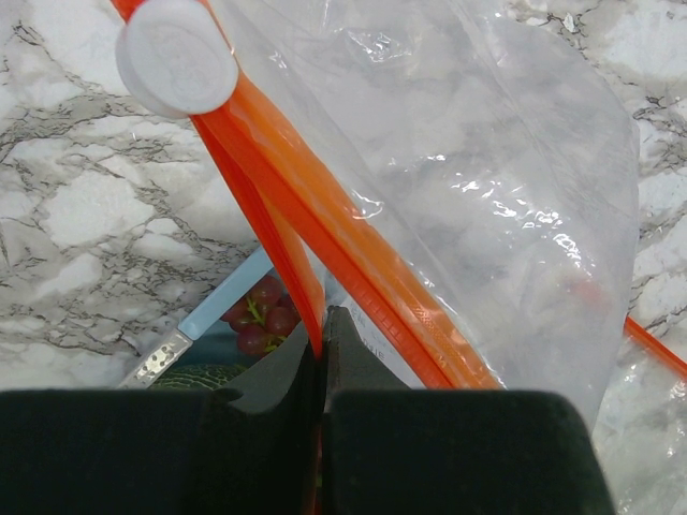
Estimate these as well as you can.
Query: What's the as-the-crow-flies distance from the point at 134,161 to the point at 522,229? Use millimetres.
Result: 271 mm
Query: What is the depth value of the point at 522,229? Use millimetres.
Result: 320 mm
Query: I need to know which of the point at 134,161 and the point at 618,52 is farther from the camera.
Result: the point at 618,52
